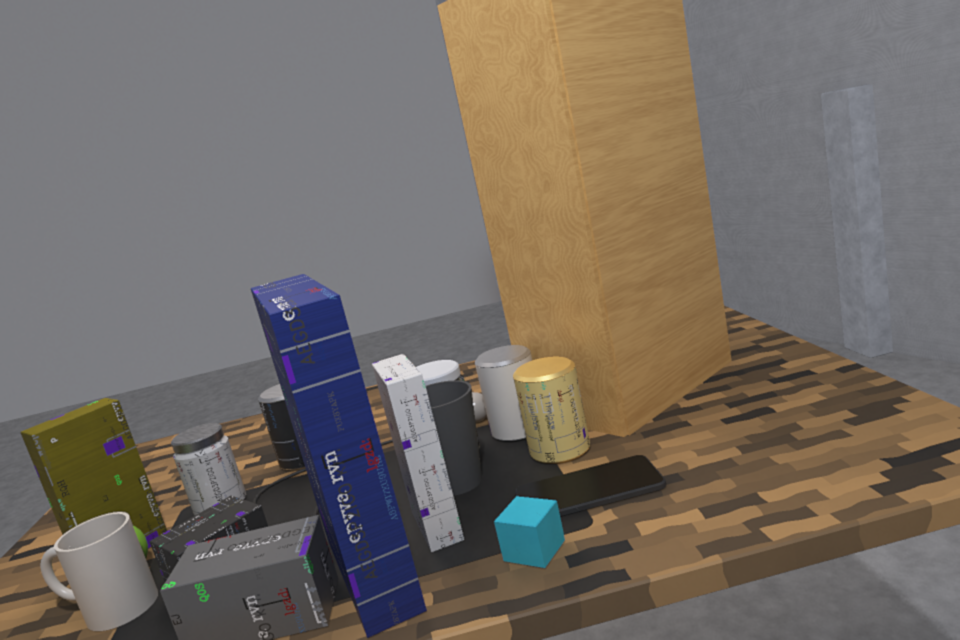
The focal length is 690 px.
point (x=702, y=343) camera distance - 94.4 centimeters
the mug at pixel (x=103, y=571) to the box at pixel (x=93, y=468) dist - 15.4 centimeters
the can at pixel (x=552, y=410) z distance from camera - 78.9 centimeters
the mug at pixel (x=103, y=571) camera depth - 67.1 centimeters
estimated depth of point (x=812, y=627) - 155.2 centimeters
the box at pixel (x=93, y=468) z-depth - 78.4 centimeters
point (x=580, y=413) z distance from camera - 80.8 centimeters
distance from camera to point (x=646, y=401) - 86.3 centimeters
